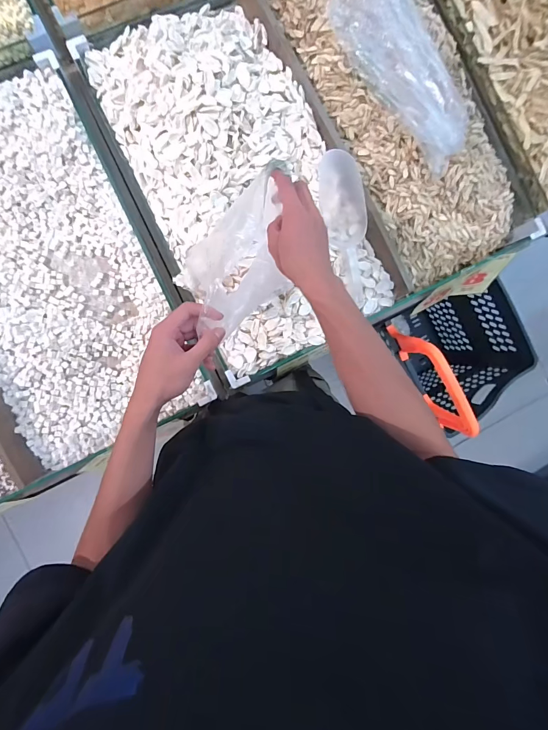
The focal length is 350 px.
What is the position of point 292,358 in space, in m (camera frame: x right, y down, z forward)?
(0.035, -0.018, 0.738)

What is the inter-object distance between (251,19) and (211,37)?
0.131 m

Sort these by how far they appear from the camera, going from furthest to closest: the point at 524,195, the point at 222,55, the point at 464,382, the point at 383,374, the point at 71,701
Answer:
the point at 464,382 > the point at 524,195 > the point at 222,55 > the point at 383,374 > the point at 71,701

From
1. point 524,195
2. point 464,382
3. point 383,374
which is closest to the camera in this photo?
point 383,374

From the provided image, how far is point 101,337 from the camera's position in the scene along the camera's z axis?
27.88 inches

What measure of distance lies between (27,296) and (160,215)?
319mm

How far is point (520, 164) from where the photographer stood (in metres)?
0.831

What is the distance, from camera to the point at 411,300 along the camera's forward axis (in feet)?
2.788

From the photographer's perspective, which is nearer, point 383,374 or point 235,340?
point 383,374

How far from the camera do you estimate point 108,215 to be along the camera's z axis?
0.682m

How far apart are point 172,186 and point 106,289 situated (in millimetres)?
255

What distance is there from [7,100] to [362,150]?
28.41 inches

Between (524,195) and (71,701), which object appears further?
(524,195)

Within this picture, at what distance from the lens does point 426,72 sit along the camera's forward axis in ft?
2.111

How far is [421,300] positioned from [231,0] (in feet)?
2.653

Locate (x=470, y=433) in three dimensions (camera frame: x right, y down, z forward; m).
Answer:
(0.426, 0.144, 0.799)

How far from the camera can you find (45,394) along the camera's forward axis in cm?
67.9

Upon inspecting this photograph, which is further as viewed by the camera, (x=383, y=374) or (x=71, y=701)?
(x=383, y=374)

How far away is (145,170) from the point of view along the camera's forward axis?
669 millimetres

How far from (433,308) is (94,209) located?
140.4cm

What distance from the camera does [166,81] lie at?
0.620 meters

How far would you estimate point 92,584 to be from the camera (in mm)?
301

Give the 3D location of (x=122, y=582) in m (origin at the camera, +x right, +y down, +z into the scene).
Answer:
(-0.125, 0.176, 0.289)
